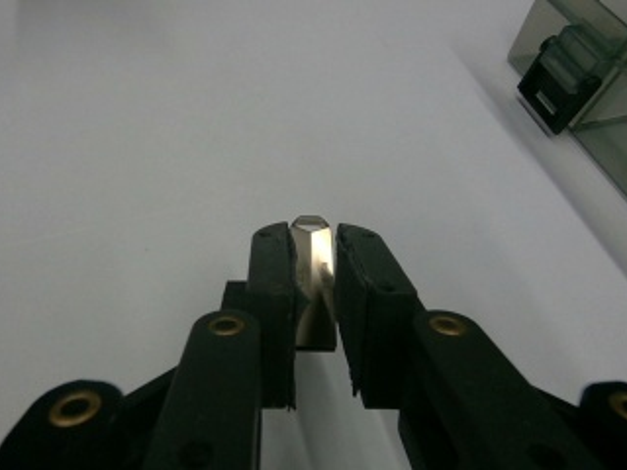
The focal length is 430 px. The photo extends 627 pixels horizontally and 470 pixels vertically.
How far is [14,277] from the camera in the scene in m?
0.126

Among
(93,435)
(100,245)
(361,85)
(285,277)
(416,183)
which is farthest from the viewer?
(361,85)

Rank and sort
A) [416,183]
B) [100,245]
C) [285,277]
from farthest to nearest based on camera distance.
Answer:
[416,183]
[100,245]
[285,277]

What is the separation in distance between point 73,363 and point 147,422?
0.068 meters

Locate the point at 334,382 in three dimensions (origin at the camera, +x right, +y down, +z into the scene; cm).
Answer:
(0.5, 4.1, 11.8)

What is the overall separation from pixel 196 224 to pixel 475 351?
0.101 m

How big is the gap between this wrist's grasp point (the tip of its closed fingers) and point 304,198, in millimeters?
42

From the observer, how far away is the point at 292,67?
18.8 centimetres

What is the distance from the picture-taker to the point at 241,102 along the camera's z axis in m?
0.174

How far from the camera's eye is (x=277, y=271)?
0.082 metres

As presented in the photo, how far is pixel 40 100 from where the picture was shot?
0.168m

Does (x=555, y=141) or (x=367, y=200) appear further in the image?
(x=555, y=141)

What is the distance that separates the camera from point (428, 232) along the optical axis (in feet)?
0.483

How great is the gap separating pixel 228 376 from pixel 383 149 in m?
0.126

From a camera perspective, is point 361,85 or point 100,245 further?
point 361,85

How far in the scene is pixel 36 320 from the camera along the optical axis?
0.393ft

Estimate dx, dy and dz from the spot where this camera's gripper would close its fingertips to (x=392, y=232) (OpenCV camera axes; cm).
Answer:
(2.7, -0.7, 3.3)

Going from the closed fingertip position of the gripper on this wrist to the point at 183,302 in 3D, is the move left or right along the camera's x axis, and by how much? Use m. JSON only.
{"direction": "left", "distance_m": 0.039}

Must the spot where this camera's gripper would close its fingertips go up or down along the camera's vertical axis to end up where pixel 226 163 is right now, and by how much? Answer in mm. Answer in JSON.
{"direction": "up", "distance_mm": 33}

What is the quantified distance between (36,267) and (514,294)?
0.151 metres

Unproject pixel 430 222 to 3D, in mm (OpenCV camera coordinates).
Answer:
(39, -4, 149)

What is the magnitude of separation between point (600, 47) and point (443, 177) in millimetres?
64

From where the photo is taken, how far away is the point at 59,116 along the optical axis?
0.164 m

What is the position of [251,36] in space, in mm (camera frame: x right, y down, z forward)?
(-29, -94, 199)

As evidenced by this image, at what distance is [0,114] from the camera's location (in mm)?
162

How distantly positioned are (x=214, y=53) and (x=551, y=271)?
16.0 centimetres

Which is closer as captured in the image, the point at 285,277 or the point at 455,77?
the point at 285,277
